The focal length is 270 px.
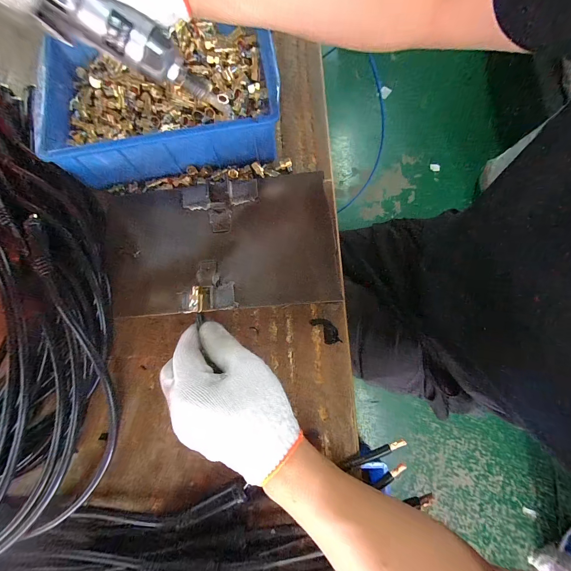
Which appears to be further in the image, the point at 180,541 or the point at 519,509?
the point at 519,509

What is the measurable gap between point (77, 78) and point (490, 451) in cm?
147.9

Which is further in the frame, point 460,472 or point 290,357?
point 460,472

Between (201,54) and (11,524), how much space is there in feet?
1.905

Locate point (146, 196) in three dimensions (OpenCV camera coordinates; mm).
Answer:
(-194, -124, 373)

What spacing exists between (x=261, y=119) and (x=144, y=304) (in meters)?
0.263

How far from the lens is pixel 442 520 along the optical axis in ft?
3.067

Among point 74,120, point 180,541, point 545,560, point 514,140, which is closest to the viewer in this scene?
point 180,541

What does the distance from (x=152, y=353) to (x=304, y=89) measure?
0.445m

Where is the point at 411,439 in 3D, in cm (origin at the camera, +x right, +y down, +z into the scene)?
(46.0, 56.7, 99.6)

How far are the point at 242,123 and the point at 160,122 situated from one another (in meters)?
0.118

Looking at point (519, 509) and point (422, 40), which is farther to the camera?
point (519, 509)

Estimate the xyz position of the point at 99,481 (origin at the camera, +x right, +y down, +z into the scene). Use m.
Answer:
(-0.205, 0.215, 0.294)

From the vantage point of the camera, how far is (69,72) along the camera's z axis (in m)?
0.377

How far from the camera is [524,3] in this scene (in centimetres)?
21.9

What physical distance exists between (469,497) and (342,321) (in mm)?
1087

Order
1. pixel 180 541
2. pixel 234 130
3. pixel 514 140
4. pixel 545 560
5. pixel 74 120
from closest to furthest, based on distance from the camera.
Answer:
1. pixel 180 541
2. pixel 234 130
3. pixel 74 120
4. pixel 545 560
5. pixel 514 140

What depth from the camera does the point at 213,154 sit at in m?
0.355

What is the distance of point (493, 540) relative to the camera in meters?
0.918

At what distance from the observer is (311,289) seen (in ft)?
1.092

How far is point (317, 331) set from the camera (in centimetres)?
33.5

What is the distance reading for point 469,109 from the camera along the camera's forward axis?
3.764 ft

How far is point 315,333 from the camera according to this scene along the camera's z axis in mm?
334
